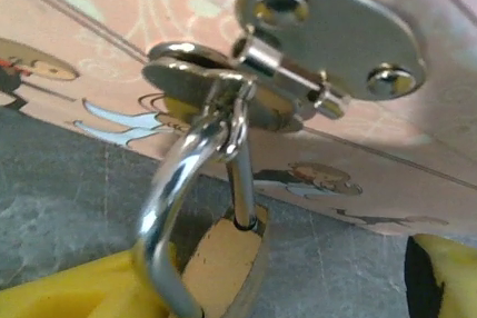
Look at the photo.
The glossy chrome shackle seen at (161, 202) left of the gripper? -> Yes.
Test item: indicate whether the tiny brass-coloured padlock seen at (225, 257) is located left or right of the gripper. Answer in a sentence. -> With the gripper as reference, the tiny brass-coloured padlock seen at (225, 257) sits to the left.
